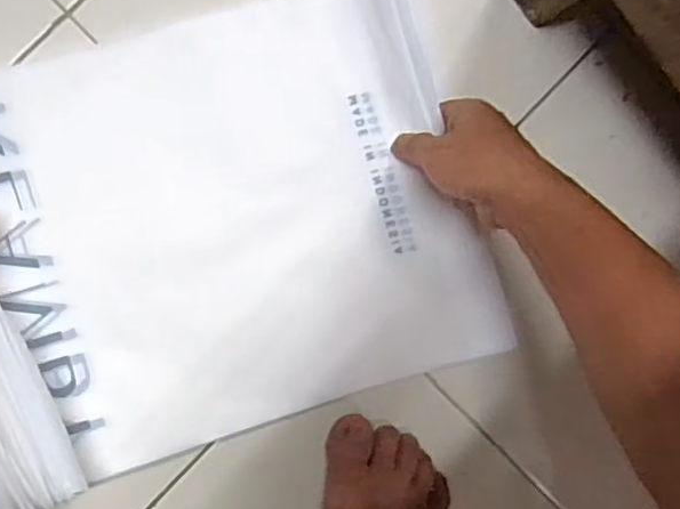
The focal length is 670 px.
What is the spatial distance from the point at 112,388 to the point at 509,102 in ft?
1.27

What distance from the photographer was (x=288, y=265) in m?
0.52

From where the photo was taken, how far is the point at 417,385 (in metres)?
0.53

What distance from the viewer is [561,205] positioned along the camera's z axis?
0.40 meters

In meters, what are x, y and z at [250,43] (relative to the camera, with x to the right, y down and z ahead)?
(-0.070, -0.161, 0.511)

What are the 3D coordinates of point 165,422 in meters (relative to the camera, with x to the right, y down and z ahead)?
(-0.131, 0.126, 0.486)

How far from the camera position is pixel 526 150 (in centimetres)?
43.9

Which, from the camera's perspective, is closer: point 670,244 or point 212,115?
point 212,115

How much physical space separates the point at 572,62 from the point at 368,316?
0.26 metres

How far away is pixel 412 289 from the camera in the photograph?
1.706 feet

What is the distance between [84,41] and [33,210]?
0.13 m

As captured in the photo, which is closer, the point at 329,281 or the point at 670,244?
the point at 329,281

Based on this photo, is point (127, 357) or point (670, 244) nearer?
point (127, 357)

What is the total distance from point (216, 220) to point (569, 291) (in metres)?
0.25

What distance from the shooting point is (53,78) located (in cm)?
46.3

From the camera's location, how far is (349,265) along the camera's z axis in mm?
525

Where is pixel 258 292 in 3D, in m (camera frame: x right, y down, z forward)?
(-0.065, 0.030, 0.519)

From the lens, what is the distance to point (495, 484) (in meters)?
0.55

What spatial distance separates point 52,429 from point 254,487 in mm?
164

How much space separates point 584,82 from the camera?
58.3 cm

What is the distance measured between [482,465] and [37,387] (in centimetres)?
34.2
